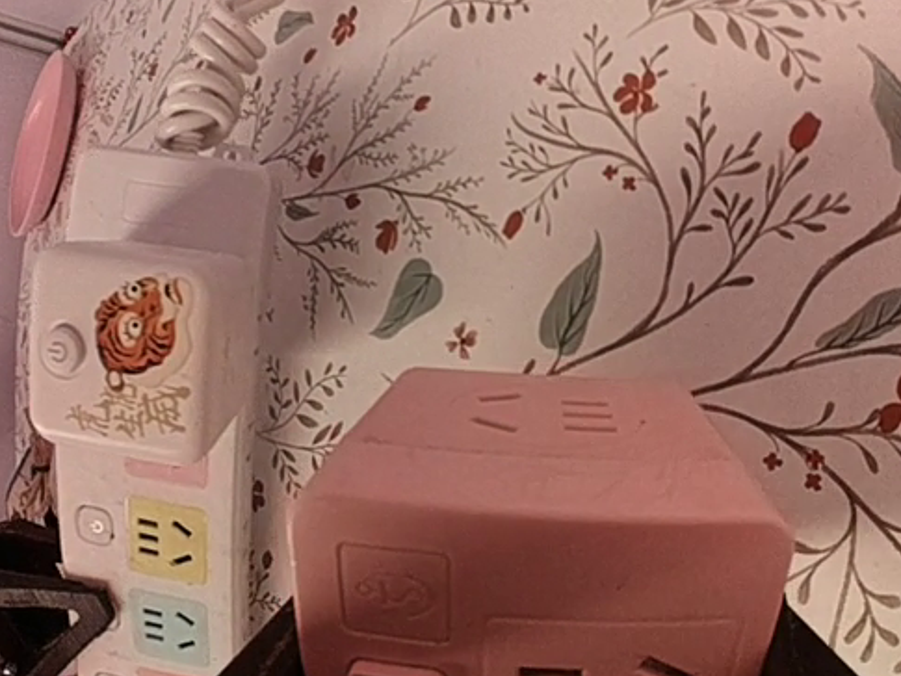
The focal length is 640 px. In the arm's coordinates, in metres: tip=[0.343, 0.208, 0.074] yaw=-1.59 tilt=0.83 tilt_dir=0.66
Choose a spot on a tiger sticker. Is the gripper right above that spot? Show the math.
Tiger sticker: at (142, 342)
Where the gripper would land: (528, 612)
Gap right in the image ≈ -0.103 m
Gap up in the image ≈ 0.048 m
Image right, in the arm's axes = (cos(yaw), sin(yaw)) = (cos(-1.59), sin(-1.59)) = (-0.019, -1.000)
Image up, in the arm's axes = (-sin(yaw), cos(yaw)) = (1.000, -0.019)
Move = gap right × image right + gap up × image up = -0.103 × (-0.019, -1.000) + 0.048 × (1.000, -0.019) = (0.050, 0.102) m
Target = tip + move = (0.343, 0.208) + (0.050, 0.102) = (0.393, 0.310) m
Length of the move = √(0.050² + 0.102²) = 0.114 m
Lined up (within 0.02 m)? 0.114 ≥ 0.02, so no
